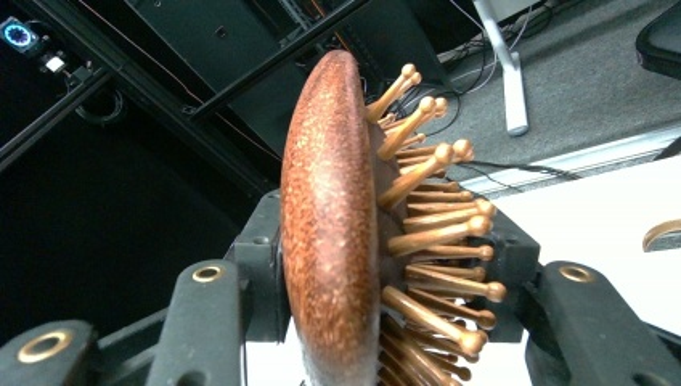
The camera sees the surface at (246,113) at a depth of 1395 mm.
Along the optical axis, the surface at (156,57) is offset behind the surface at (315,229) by 1177 mm.
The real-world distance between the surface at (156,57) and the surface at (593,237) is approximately 1389 mm.
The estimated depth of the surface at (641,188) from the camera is 289 mm.
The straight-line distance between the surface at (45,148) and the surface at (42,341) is 1248 mm.
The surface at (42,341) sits 55 mm from the camera.
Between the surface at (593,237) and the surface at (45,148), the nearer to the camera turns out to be the surface at (593,237).
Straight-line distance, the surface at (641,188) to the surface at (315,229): 343 mm.
